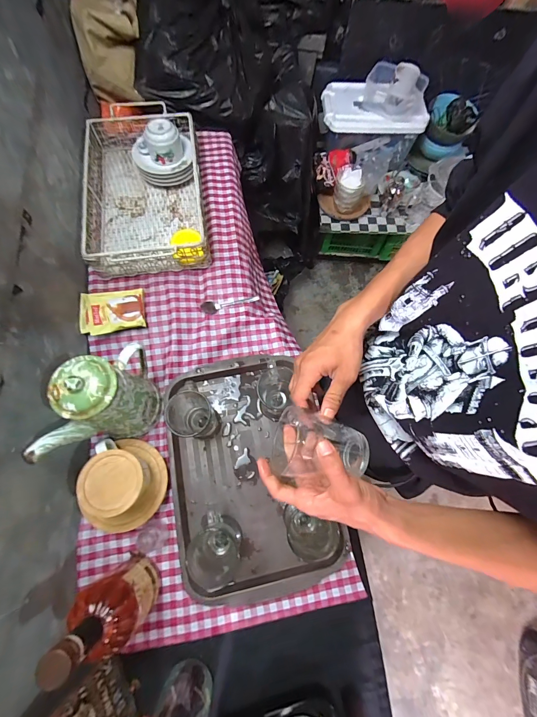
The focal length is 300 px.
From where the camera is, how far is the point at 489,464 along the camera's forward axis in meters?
0.24

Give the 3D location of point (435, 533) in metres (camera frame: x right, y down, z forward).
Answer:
(0.163, 0.171, 0.292)

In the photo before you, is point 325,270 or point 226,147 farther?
point 325,270

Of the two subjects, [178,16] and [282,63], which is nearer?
[178,16]

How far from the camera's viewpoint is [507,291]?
234 mm

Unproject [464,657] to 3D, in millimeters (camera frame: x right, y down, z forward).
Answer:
(664, 1012, 1015)

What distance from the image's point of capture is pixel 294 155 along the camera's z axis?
36.68 inches

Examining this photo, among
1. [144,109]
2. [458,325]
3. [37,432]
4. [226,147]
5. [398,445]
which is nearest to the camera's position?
[458,325]

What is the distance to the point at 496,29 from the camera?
1.06 m

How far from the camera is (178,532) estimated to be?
541 millimetres

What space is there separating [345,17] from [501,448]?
165.0 cm

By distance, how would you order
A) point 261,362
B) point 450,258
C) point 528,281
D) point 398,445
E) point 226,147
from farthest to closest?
point 226,147
point 261,362
point 398,445
point 450,258
point 528,281

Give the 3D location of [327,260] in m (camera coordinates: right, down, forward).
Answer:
(0.311, -0.515, 1.572)

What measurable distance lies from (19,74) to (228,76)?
1.879 feet

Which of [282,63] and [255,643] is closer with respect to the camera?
[255,643]

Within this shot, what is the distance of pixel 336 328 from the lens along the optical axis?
1.189ft

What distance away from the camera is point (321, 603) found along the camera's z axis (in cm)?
52.4

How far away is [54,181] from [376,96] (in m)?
1.14

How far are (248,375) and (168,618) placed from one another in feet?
1.46

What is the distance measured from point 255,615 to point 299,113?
48.18 inches

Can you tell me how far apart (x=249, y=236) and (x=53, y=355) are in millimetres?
514

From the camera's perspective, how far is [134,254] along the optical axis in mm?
608

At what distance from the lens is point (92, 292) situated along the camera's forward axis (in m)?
0.65
